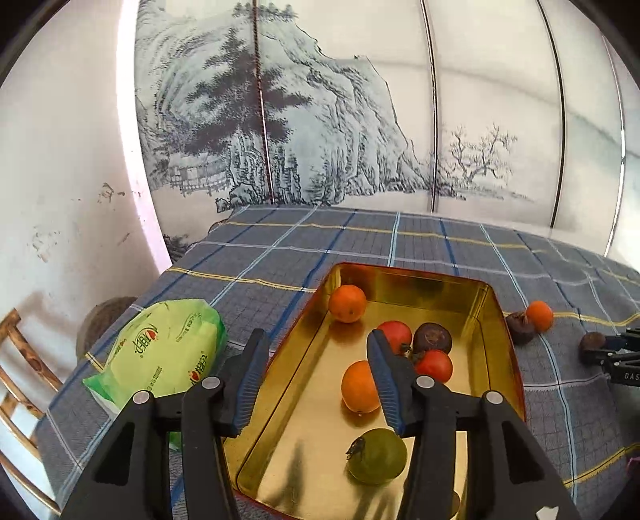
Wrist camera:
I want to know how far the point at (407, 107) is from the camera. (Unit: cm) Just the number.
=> 54.3
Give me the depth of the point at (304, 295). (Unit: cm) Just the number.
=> 30.6
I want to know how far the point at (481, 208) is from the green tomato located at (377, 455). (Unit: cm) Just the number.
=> 77.6
